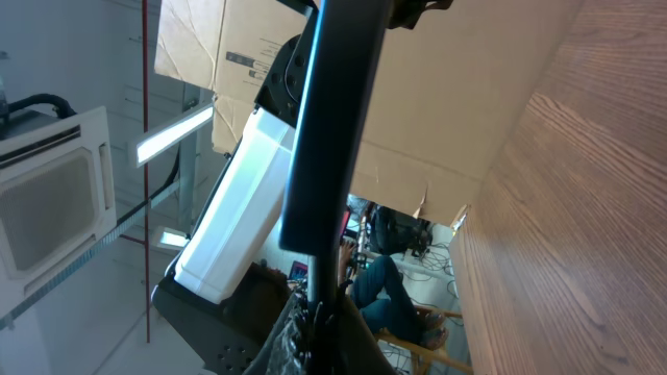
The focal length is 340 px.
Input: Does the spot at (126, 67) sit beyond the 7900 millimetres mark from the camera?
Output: No.
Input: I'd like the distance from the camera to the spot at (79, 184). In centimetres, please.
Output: It's roughly 262.5 centimetres from the lens.
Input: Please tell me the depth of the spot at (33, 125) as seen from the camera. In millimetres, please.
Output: I'd say 2293 millimetres.
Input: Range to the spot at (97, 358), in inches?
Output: The camera is 176.1 inches from the spot at (97, 358).
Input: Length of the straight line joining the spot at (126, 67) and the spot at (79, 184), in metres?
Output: Straight line: 1.544 metres.
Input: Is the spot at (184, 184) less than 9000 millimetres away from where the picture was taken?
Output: Yes.
